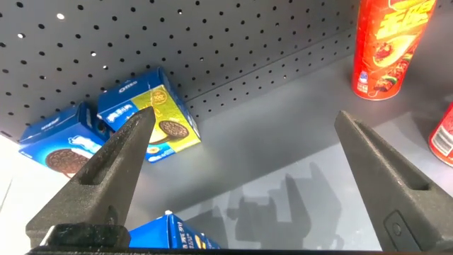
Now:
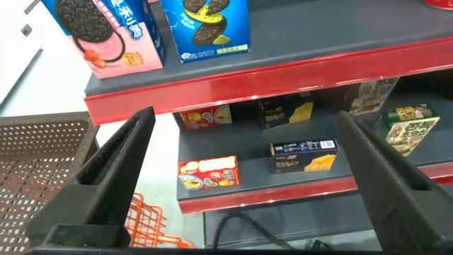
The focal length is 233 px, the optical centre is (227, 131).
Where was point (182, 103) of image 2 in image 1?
out of view
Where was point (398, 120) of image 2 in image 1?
hidden
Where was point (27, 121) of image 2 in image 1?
out of view
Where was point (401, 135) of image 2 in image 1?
hidden
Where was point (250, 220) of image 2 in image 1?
out of view
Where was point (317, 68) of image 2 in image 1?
out of view
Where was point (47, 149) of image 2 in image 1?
out of view
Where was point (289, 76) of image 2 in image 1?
out of view
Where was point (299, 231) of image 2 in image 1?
out of view
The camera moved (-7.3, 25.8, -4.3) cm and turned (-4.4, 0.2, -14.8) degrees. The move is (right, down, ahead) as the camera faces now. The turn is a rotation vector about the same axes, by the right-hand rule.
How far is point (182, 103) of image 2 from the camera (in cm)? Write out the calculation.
Match in image 1: out of view, so can't triangulate
Estimated depth: about 30.8 cm
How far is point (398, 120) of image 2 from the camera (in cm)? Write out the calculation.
Match in image 1: hidden, so can't triangulate
Estimated depth: about 53.4 cm
